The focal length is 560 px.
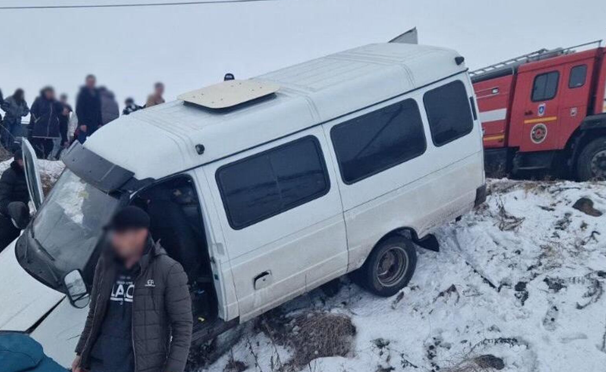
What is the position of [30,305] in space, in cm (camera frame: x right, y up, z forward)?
(-208, -91, 428)

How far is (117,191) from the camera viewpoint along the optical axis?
4.48m

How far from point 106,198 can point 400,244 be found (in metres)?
3.03

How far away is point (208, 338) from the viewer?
197 inches

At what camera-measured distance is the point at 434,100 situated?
6021 mm

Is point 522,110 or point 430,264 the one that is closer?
point 430,264

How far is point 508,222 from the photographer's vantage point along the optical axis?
6.78 meters

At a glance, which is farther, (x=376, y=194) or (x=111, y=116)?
(x=376, y=194)

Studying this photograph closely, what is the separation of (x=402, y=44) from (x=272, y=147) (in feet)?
8.80

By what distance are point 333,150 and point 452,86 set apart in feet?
5.64

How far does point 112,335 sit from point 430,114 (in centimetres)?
398

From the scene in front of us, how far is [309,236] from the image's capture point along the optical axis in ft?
17.1

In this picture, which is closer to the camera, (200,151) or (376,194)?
(200,151)

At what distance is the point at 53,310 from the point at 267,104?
100 inches

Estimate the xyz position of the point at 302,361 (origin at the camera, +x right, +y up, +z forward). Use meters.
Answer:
(-0.01, -1.62, 5.12)

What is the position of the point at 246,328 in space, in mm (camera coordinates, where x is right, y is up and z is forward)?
(-576, -1452, 5672)

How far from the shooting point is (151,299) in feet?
10.8

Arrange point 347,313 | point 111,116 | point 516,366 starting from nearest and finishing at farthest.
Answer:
point 111,116
point 516,366
point 347,313

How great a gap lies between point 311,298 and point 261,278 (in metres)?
1.24

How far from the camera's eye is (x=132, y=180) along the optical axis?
4.48 meters

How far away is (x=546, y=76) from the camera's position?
9.96m

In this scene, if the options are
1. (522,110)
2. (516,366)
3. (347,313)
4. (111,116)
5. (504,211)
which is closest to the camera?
(111,116)

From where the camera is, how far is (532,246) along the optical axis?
20.5 feet
